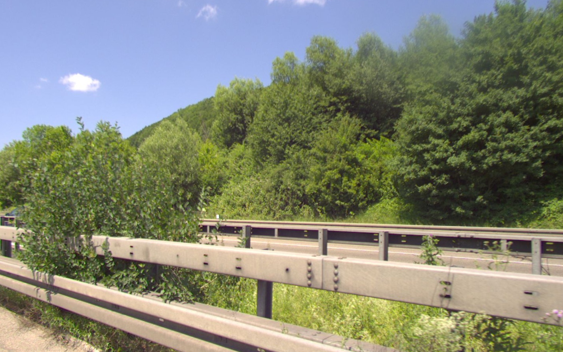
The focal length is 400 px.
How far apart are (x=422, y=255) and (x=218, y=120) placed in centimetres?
4034

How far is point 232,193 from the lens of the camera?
33500mm

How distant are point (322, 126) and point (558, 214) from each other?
16671mm

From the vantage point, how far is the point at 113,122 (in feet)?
14.5

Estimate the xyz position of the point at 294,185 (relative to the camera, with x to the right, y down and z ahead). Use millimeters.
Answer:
(906, 685, 28660)

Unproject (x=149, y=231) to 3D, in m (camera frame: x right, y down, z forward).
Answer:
(-1.27, 0.52, 3.68)

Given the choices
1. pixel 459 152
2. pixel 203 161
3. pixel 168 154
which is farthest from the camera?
pixel 203 161

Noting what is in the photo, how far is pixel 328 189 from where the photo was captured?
1095 inches

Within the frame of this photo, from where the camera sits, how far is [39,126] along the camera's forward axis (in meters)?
59.5

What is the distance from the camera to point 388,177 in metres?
23.2

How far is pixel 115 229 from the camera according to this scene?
155 inches

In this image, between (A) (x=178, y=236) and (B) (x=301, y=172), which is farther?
(B) (x=301, y=172)

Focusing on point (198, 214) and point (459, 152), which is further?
point (459, 152)

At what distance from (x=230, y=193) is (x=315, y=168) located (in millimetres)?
9507

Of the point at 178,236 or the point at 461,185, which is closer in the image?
the point at 178,236

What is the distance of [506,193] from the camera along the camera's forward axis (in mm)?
20903

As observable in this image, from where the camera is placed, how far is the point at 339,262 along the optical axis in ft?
34.9

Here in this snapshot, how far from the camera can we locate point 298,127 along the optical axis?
32.4 m

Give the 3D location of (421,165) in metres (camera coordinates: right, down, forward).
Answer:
(7.67, -0.53, 22.46)

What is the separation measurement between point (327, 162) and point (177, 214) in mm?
23425

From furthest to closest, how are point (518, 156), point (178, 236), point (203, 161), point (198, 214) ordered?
1. point (203, 161)
2. point (518, 156)
3. point (198, 214)
4. point (178, 236)

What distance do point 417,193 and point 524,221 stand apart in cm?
517

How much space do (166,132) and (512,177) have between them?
91.2 feet
